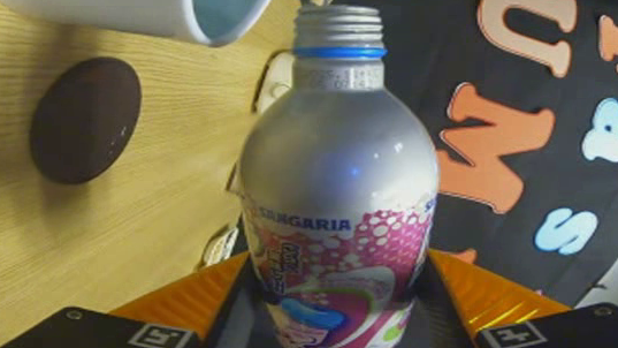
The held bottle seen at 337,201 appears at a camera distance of 9.7 centimetres.
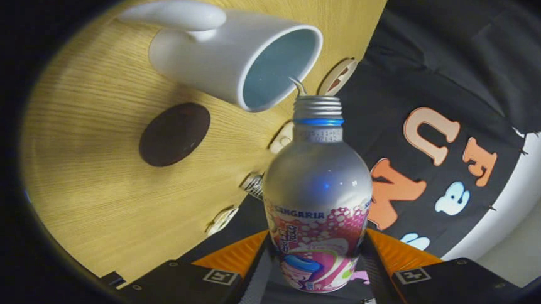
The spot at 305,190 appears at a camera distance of 9.7 centimetres.
